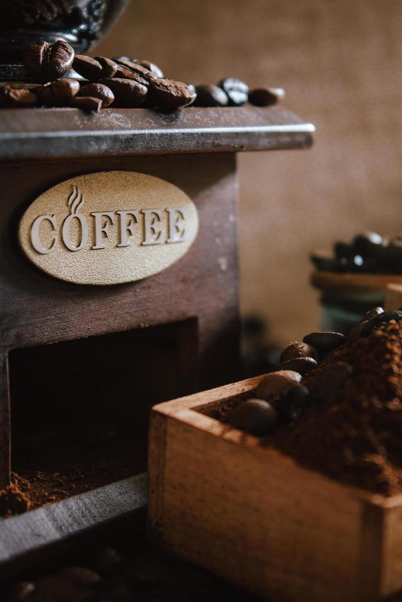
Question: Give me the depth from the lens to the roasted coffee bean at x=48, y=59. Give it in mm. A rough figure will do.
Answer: 255

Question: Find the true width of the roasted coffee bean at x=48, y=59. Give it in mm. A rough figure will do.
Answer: 9

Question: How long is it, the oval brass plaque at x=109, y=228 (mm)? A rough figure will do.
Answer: 45

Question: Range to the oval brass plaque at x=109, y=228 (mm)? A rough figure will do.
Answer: 269

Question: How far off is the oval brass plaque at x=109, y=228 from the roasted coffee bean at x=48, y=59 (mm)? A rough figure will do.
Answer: 44

